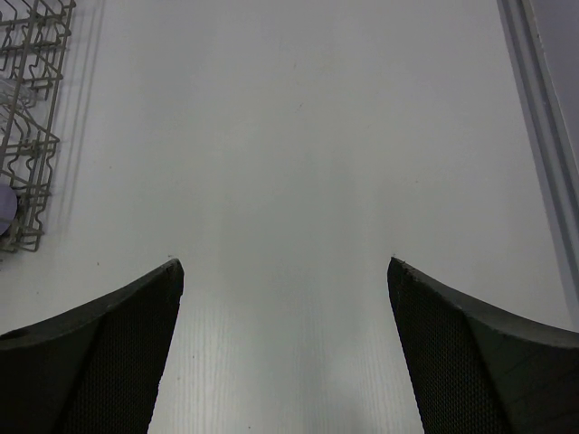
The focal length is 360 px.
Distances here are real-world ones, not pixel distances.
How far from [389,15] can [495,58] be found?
0.159 m

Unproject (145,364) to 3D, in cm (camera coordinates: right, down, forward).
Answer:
(-4.5, 4.6, 10.9)

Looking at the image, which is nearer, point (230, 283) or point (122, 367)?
point (122, 367)

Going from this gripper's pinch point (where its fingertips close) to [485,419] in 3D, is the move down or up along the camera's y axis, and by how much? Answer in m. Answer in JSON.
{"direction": "down", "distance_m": 0.023}

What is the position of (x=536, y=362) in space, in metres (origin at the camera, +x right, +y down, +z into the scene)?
(0.043, 0.025, 0.060)

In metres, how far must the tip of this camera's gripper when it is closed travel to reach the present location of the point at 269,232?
0.293

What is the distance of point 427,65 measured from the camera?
482 millimetres

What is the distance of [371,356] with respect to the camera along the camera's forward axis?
0.388m

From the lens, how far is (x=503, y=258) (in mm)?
400

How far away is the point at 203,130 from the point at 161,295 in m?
0.407

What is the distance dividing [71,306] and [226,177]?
257 mm

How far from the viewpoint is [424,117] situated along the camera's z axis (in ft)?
1.511

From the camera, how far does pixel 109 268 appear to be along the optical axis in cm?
45.3

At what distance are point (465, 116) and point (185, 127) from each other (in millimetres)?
379

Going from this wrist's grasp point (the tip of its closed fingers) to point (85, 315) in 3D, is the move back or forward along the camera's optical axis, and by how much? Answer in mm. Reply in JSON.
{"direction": "back", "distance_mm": 60}

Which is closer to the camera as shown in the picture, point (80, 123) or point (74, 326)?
point (74, 326)

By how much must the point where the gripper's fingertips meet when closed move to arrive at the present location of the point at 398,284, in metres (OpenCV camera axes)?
(0.044, 0.005, -0.015)

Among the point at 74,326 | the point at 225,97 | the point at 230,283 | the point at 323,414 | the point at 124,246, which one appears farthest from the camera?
the point at 225,97

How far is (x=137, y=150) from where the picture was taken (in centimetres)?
49.9

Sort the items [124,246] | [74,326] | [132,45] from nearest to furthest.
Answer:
[74,326], [124,246], [132,45]

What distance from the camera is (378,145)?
457mm

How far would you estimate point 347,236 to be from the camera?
42.8 cm

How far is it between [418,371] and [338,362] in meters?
0.297

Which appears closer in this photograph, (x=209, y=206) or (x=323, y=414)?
(x=323, y=414)

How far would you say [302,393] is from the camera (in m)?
0.385

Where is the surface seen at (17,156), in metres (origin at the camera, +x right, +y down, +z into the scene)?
(-0.401, -0.091, 0.519)

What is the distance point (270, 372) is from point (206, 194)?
23.2 cm
